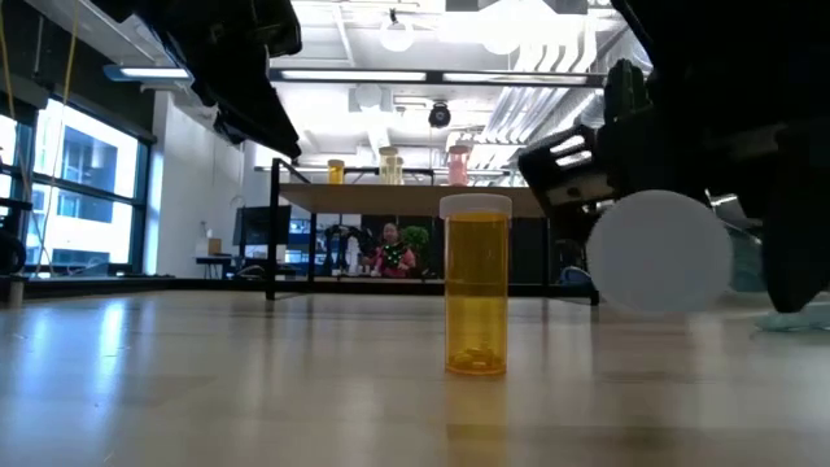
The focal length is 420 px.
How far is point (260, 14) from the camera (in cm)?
36.9
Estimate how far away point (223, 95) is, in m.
0.34
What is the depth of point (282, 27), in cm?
38.0
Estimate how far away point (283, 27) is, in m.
0.38
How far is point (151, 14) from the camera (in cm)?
35.6
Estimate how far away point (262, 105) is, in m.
0.35
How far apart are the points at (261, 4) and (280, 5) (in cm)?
1.6
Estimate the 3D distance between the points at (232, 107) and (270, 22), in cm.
8.8
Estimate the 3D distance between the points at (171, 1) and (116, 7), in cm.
7.0
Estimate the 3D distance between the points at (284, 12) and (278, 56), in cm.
5.0
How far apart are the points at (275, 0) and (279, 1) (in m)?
0.003
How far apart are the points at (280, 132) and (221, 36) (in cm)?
8.1
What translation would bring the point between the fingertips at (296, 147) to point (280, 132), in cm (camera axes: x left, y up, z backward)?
0.7, 0.8, 2.2
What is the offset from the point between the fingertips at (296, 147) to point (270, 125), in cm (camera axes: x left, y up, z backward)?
1.5, 1.3, 2.5
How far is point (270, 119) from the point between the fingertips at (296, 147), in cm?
3.4
